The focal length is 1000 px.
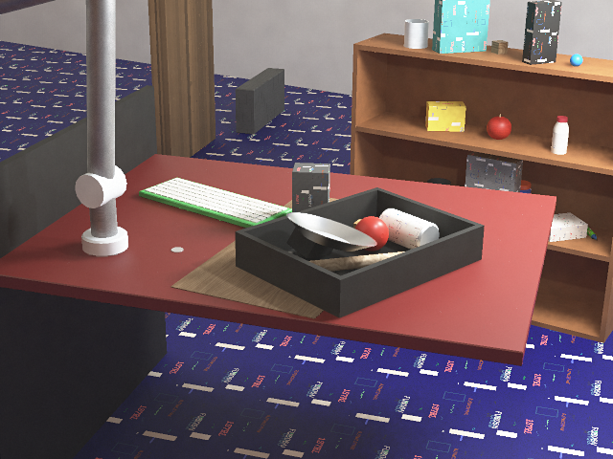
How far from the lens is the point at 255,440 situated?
250.8 centimetres

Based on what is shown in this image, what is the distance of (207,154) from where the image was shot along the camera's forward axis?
15.357 ft

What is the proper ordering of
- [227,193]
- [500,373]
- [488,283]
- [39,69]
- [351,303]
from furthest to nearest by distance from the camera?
[39,69]
[500,373]
[227,193]
[488,283]
[351,303]

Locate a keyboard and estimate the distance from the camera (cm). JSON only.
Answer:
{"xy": [214, 203], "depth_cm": 228.1}

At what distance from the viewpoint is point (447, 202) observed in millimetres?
2352

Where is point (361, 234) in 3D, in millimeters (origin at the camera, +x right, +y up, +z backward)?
(110, -11, -1999)

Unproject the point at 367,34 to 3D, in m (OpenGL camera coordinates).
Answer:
(0.338, 1.084, -5.563)

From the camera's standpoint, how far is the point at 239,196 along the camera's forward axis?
232.2 centimetres

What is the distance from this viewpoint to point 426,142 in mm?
3090

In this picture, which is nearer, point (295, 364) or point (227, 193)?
point (227, 193)

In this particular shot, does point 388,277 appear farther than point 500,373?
No

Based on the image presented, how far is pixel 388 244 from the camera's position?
2.099 m

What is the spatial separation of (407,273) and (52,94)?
4236 mm

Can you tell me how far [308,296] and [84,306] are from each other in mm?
773

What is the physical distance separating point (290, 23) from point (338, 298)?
423.3 cm

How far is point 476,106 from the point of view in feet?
10.483

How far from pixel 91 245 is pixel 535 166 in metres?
1.635

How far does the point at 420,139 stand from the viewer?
10.163 feet

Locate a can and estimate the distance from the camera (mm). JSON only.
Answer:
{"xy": [408, 229], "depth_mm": 2040}
